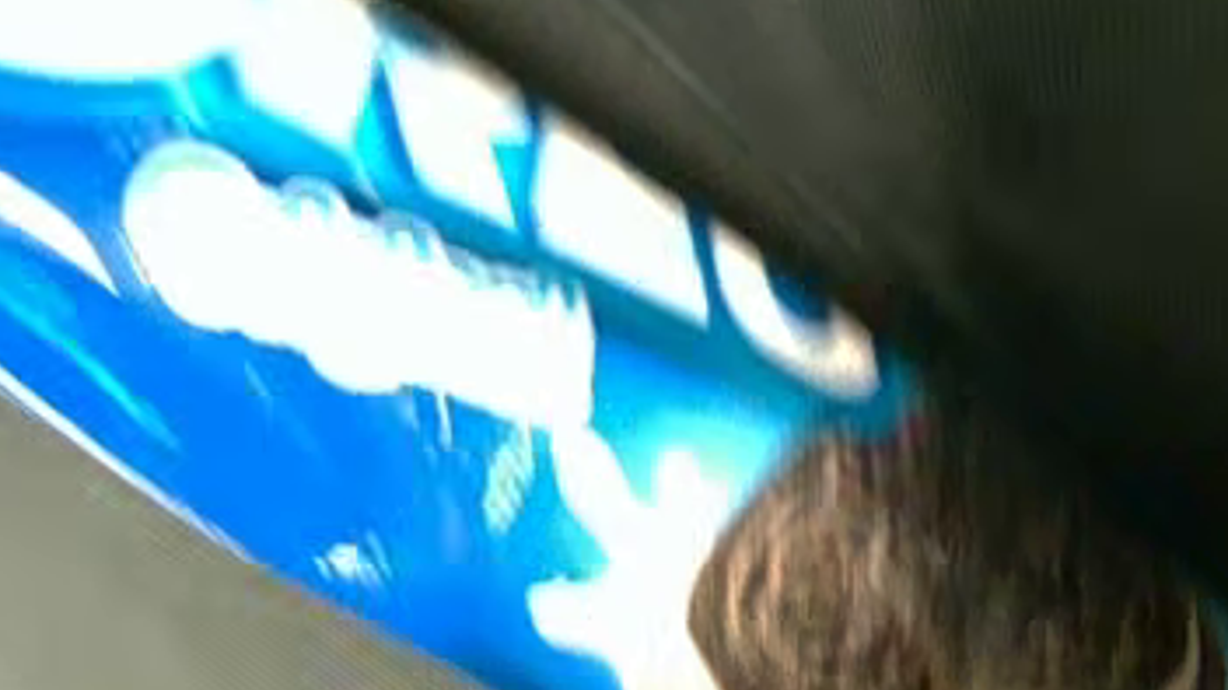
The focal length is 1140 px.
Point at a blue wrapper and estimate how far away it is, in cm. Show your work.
Location: (295, 260)
Opposite edges: (92, 454), (376, 3)
Span in pixels = √((376 − 92)² + (454 − 3)²) = 533 px
True span ≈ 4.0 cm
Distance = focal length × true span ÷ span in pixels = 1140 × 4.0 ÷ 533 = 8.6 cm
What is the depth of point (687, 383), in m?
0.085
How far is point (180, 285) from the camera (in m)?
0.080
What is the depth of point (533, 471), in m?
0.085
